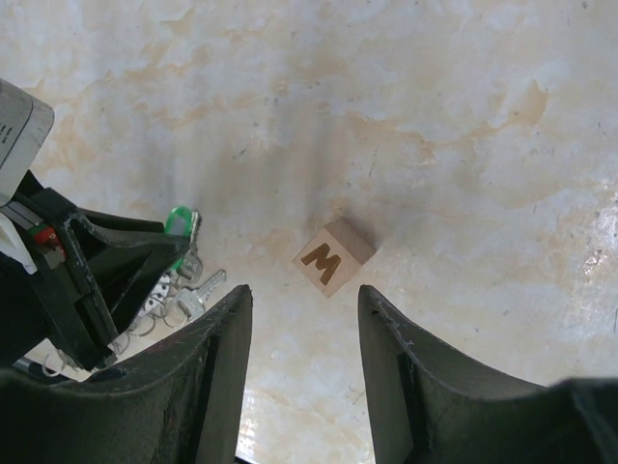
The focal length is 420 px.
distance camera to point (458,97)	21 cm
point (527,314) depth value	22 cm
far object point (78,170) vs point (491,307)	point (78,170)
